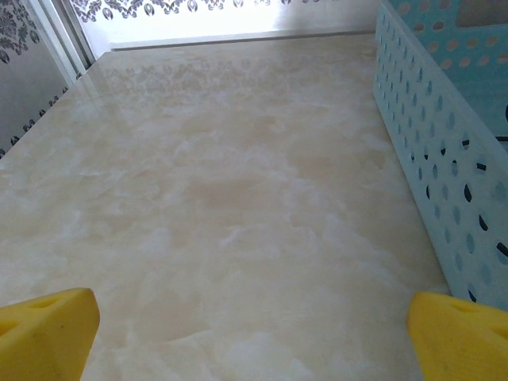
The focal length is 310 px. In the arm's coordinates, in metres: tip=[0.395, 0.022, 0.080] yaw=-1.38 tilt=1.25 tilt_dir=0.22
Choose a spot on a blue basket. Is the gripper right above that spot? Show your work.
Blue basket: pixel (429, 143)
Going straight down, the gripper lands at: (261, 373)
Error right in the picture: about 0.090 m
Error up in the picture: about 0.088 m
Picture right, in the arm's axes = (cos(yaw), sin(yaw)) = (cos(-1.38), sin(-1.38)) = (0.190, -0.982)
Picture up, in the arm's axes = (-sin(yaw), cos(yaw)) = (0.982, 0.190)
Move = error right * picture right + error up * picture up = 0.090 * (0.190, -0.982) + 0.088 * (0.982, 0.190) = (0.104, -0.072) m
Goal = tip + move = (0.395, 0.022) + (0.104, -0.072) = (0.499, -0.050) m
Distance to move = sqrt(0.104^2 + (-0.072)^2) = 0.126 m
Lined up (within 0.02 m)? 0.126 >= 0.02, so no
